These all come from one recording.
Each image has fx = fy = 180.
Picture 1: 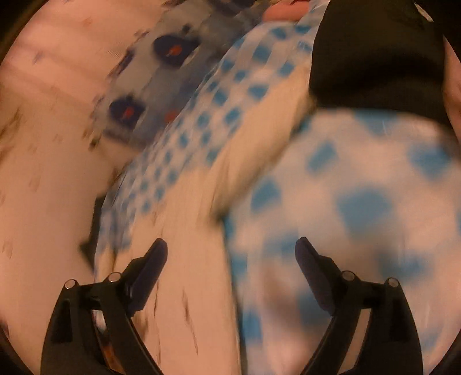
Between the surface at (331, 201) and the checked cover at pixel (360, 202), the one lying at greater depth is the surface at (331, 201).
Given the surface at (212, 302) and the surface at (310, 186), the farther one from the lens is the surface at (212, 302).
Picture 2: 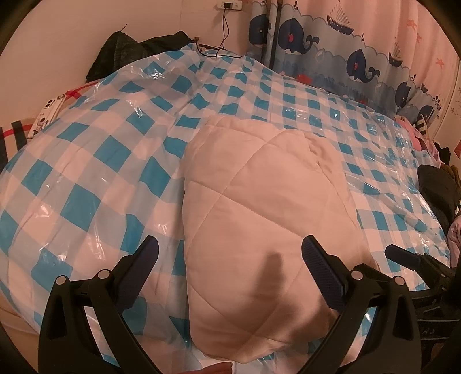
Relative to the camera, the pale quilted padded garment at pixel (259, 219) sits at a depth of 16.3 centimeters.
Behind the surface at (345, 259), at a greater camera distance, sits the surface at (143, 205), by 9.5 centimeters.
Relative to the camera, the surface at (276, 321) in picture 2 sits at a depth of 11.1 centimeters.
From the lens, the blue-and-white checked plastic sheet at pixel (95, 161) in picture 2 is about 23.1 centimeters away.
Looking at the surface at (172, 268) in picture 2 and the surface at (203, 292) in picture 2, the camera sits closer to the surface at (203, 292) in picture 2.
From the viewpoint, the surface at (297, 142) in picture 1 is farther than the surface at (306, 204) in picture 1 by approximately 4.8 centimeters.
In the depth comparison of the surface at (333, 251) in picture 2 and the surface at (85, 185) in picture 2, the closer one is the surface at (333, 251) in picture 2.
